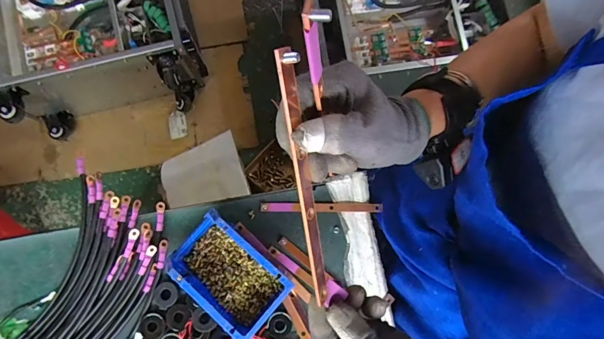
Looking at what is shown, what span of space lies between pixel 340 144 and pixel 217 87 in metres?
1.274

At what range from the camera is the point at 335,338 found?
292 mm

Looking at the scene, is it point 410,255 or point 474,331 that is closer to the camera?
point 474,331

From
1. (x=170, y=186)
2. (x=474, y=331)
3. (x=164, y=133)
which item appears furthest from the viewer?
(x=164, y=133)

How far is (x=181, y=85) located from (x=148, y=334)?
0.997m

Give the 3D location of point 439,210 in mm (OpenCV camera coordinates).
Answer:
(160, 48, 423)

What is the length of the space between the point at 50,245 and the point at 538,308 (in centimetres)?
61.6

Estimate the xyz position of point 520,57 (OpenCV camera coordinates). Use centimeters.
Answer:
(19.9, -10.2, 32.9)

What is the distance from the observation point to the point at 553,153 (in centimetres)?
23.8

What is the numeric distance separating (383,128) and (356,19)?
3.552 feet

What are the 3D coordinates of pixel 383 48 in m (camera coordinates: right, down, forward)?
(0.258, -0.384, 1.148)

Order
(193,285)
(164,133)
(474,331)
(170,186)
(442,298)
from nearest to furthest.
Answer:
(474,331) → (442,298) → (193,285) → (170,186) → (164,133)

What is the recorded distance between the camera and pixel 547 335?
0.220 m

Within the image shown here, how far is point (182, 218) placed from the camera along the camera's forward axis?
555mm

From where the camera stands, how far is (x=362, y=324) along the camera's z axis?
0.287m

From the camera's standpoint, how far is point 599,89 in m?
0.216

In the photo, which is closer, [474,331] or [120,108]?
[474,331]

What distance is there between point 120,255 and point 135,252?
0.020m

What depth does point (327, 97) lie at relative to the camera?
23.9cm

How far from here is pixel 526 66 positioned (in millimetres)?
328

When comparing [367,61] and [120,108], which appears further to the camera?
[120,108]

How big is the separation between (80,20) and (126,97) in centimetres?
28.4

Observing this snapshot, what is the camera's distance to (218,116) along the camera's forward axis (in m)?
1.409
